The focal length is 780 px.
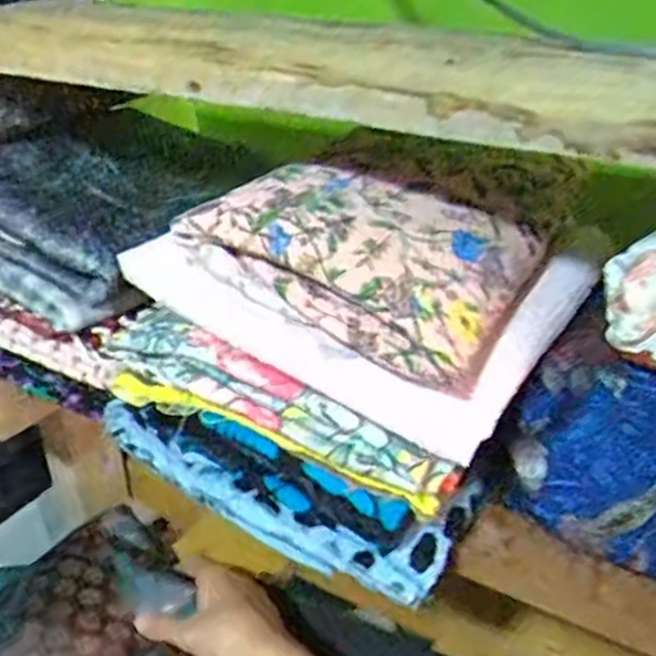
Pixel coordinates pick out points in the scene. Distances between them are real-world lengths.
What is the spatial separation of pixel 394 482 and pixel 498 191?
0.168 meters

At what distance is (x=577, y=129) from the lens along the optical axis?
308mm

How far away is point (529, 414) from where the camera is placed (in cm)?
38.4

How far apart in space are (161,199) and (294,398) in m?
0.205

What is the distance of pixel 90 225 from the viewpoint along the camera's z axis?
18.02 inches

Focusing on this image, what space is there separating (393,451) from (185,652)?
25.0 cm

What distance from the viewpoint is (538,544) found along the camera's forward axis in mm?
393

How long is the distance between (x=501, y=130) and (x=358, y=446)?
0.154m

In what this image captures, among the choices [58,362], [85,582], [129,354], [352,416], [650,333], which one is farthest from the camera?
[85,582]

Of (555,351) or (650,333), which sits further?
(555,351)

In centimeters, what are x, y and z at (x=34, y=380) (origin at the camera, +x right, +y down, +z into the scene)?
(-19.1, 3.4, 49.7)

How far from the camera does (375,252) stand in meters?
0.357

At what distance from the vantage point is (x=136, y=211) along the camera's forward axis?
1.584 ft

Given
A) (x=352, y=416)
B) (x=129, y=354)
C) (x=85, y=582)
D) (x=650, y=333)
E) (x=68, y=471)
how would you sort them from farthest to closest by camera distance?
(x=68, y=471) → (x=85, y=582) → (x=129, y=354) → (x=352, y=416) → (x=650, y=333)

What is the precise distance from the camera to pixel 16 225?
442 mm

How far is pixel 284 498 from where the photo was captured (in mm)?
386

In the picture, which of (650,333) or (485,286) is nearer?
(650,333)

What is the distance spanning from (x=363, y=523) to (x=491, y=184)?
0.194 m

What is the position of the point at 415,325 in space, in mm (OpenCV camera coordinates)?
(37, -1, 332)

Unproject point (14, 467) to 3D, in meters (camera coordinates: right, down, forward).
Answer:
(-0.293, 0.131, 0.710)

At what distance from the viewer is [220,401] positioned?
1.282 feet

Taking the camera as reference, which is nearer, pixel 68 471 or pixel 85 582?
pixel 85 582

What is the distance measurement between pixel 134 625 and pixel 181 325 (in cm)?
26.0
